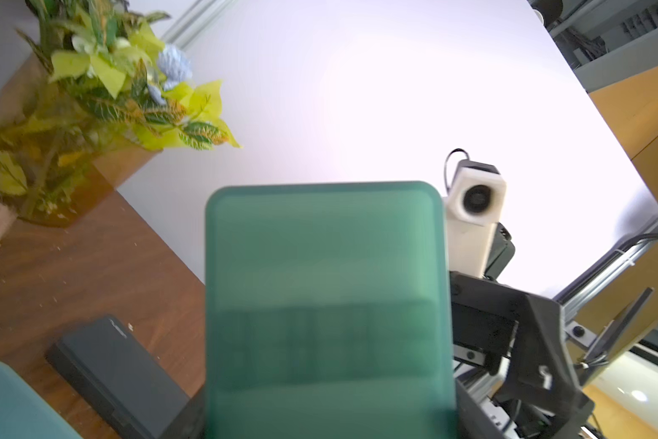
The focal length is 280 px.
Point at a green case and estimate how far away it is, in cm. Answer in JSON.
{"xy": [329, 332], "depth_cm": 7.4}
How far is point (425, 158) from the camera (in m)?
0.645
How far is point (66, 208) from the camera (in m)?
0.411
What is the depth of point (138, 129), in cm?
38.4
